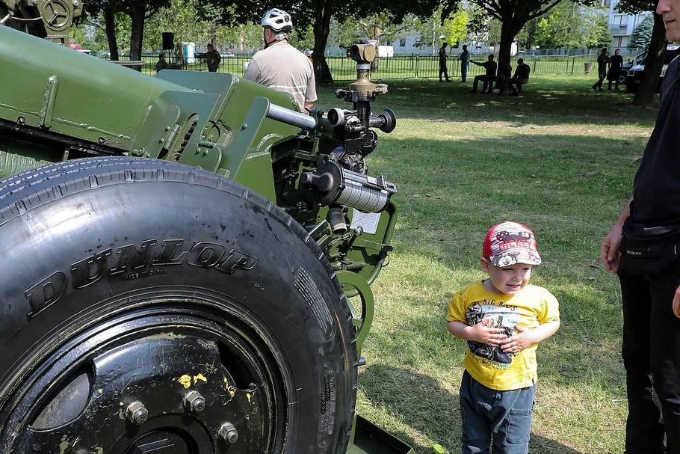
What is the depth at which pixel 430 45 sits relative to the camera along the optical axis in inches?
3166

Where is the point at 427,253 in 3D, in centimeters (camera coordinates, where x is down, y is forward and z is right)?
(25, 683, 74)

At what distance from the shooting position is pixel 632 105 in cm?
2231

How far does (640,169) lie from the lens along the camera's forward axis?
3.27 meters

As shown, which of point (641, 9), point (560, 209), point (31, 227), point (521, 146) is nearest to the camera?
point (31, 227)

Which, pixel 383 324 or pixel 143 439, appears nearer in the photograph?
pixel 143 439

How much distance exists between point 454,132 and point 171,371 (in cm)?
1478

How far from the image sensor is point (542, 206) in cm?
892

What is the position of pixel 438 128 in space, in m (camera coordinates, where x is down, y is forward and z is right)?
(-2.05, 16.59, 1.98)

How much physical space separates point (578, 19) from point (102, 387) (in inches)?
2803

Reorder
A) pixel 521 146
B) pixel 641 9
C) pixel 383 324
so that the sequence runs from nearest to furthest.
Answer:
pixel 383 324 → pixel 521 146 → pixel 641 9

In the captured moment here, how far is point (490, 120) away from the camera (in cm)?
1838

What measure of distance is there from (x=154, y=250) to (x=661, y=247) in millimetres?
2215

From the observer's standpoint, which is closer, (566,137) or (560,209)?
(560,209)

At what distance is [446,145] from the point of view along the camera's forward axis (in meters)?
13.8

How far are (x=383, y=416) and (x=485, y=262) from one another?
48.8 inches

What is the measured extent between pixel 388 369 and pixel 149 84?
9.56 feet

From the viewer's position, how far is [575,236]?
7.61 metres

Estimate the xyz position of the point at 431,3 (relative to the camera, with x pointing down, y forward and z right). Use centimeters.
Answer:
(-703, 2511, 274)

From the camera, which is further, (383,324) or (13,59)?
(383,324)

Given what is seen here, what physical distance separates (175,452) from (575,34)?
70108 millimetres

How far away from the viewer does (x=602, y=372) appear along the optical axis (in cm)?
463

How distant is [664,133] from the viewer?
2996mm
